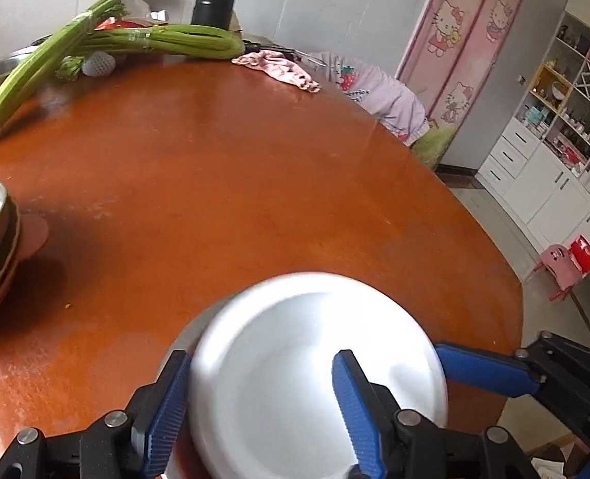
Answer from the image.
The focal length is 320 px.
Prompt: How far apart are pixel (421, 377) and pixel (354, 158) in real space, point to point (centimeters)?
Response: 34.7

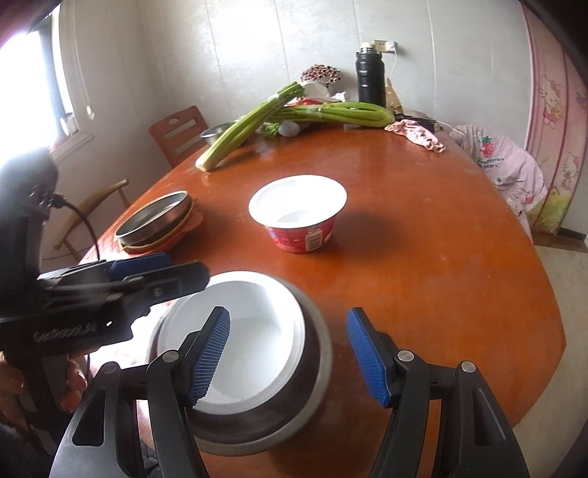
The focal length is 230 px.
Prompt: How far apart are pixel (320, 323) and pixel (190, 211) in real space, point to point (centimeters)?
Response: 25.3

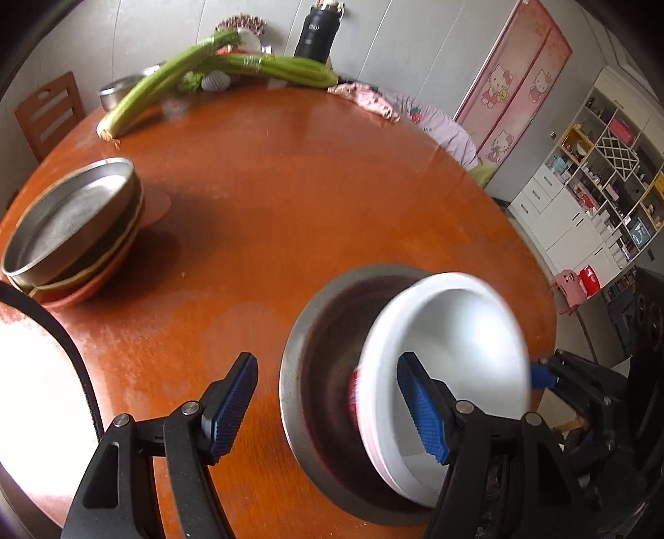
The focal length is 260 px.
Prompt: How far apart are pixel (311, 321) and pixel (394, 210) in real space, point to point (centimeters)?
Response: 19.9

